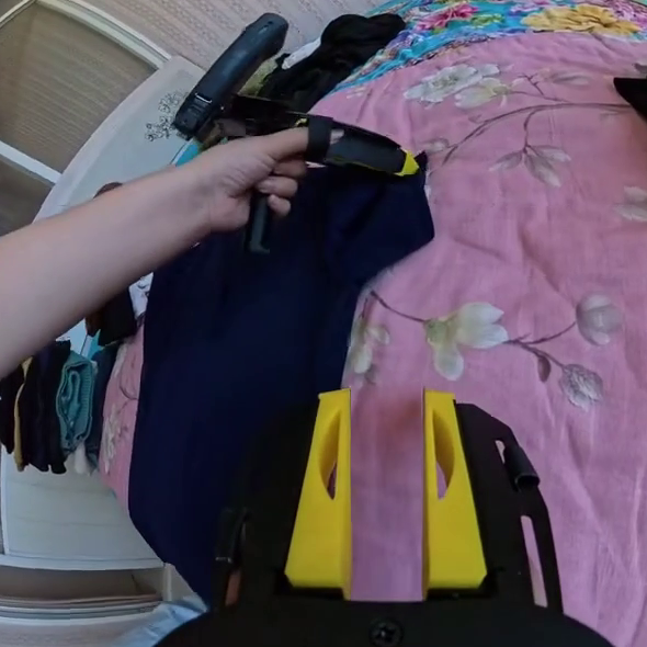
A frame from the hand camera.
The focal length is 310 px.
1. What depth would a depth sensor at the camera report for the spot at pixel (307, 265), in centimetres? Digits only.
27.9
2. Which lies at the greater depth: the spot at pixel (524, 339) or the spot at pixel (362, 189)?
spot at pixel (362, 189)
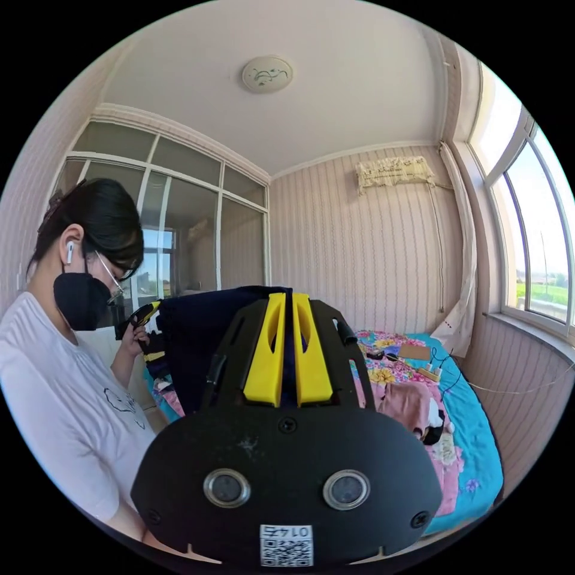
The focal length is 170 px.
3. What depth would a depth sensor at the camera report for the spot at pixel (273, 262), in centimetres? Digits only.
233.5
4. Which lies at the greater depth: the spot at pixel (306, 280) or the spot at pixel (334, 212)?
spot at pixel (306, 280)
